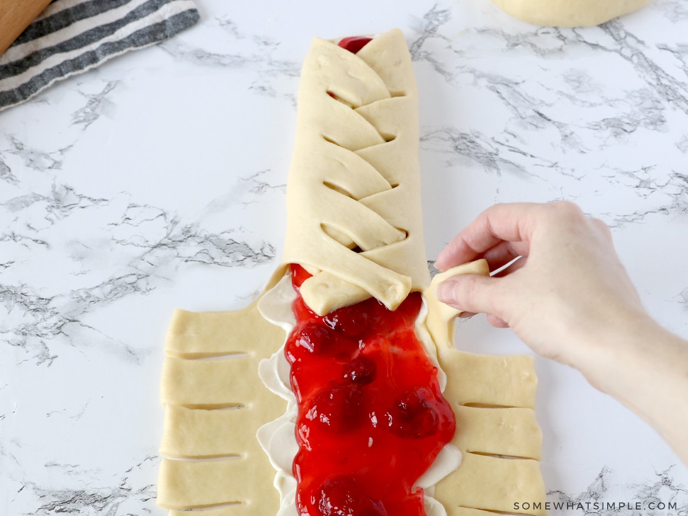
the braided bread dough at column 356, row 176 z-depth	60.3 centimetres
